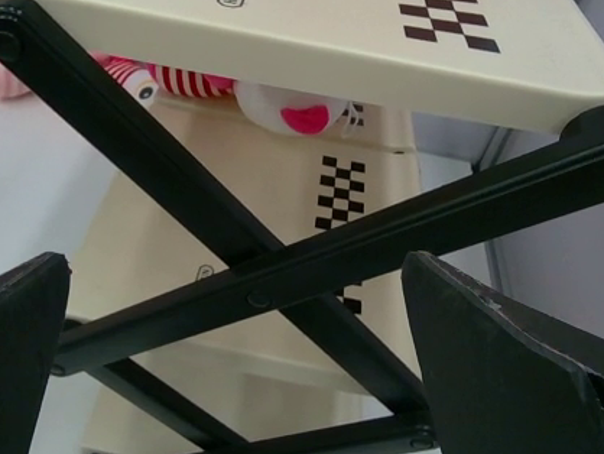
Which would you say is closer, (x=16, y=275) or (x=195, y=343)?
(x=16, y=275)

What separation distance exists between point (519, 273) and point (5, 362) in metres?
0.75

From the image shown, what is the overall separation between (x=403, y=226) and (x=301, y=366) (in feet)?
0.50

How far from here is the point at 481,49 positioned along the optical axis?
0.711 feet

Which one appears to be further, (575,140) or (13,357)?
(575,140)

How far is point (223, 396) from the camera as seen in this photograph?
1.472 ft

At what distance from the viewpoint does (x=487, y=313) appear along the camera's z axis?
10.5 centimetres

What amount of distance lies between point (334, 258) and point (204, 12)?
0.358 ft

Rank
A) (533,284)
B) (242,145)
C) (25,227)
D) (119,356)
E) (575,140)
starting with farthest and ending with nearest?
(533,284), (25,227), (242,145), (119,356), (575,140)

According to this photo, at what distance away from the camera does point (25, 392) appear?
11.8 cm

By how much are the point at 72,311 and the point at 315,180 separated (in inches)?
8.53

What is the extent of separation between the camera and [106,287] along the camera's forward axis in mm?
348

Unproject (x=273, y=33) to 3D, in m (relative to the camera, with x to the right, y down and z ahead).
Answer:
(-0.010, -0.068, 0.196)

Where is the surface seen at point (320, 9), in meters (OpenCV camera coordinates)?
(0.007, -0.086, 0.219)

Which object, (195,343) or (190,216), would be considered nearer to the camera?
(190,216)

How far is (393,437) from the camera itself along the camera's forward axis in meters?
0.34

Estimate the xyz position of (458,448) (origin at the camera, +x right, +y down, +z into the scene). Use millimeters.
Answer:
(31, 44, 118)

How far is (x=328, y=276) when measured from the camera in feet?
0.80

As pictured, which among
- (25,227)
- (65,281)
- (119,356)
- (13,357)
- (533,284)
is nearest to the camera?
(13,357)

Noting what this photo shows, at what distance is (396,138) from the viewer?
0.52 m

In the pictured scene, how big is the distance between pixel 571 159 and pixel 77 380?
49.4cm

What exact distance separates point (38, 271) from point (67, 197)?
63.0cm

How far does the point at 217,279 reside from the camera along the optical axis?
262 mm
